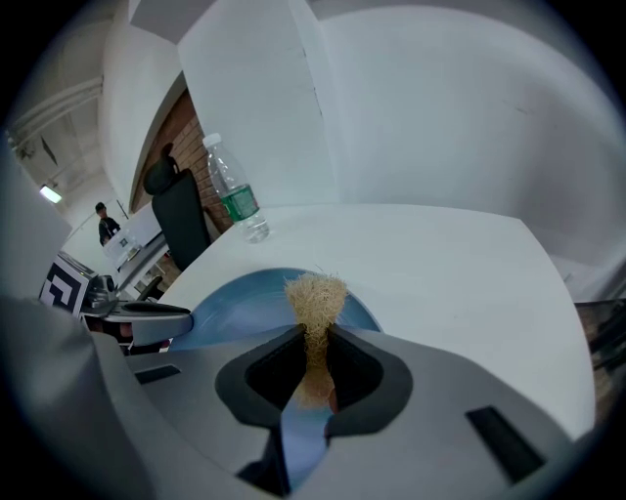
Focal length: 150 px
| camera range to the plate at (x=234, y=303) (mm) | 184 |
| line length the plate at (x=234, y=303) to the sponge at (x=316, y=299) (mm) | 148 |
| viewer distance to the point at (x=322, y=362) (mm) | 94 |
| distance the point at (x=351, y=351) to the point at (x=361, y=211) (mm) | 285 |
| depth reading for the sponge at (x=316, y=299) (mm) | 100 |
| estimated 3D distance, the point at (x=380, y=187) to the point at (x=328, y=217) (mm) | 245 |
| lens-to-point at (x=380, y=187) distance (mm) | 433 |
| Distance (the point at (x=322, y=362), the point at (x=334, y=272)) (mm) | 123 |
